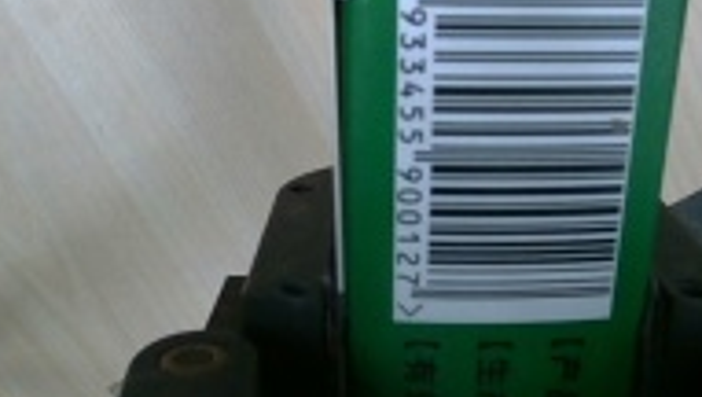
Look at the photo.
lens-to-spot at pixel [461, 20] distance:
67 millimeters
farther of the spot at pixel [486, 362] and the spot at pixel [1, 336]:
The spot at pixel [1, 336]
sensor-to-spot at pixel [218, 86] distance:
319 millimeters
